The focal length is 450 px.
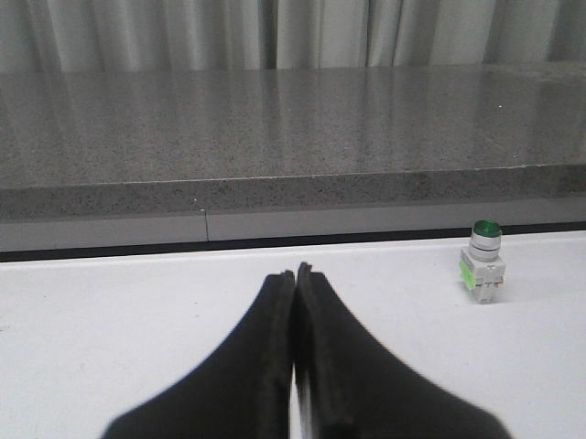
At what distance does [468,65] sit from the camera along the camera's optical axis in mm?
1043

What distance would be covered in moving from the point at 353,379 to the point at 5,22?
1.21 metres

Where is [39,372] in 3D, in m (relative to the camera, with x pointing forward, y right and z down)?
(0.388, -0.218, 0.149)

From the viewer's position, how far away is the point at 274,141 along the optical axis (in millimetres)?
616

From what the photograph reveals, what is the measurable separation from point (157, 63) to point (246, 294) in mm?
777

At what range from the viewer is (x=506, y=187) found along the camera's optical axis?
528mm

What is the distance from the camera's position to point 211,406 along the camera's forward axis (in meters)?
0.06

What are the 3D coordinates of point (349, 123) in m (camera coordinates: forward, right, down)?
(0.678, 0.084, -0.114)

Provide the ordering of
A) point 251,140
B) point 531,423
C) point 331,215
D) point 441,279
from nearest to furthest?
point 531,423 → point 441,279 → point 331,215 → point 251,140

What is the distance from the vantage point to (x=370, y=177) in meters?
0.51

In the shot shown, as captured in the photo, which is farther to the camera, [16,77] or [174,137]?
[16,77]

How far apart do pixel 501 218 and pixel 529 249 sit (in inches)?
1.86

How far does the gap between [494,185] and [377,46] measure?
0.64 m

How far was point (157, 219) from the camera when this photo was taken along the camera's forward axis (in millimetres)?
536

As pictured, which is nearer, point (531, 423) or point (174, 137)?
point (531, 423)

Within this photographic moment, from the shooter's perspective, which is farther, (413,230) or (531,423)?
(413,230)

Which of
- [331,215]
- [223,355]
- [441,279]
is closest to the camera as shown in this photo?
[223,355]

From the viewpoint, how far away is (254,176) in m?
0.51

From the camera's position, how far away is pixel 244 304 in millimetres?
462

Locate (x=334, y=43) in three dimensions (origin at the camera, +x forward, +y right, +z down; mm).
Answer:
(1055, 95, -365)

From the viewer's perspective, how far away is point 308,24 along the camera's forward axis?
3.432ft

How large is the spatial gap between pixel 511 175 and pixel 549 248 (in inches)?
4.01

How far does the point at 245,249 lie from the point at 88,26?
2.511ft
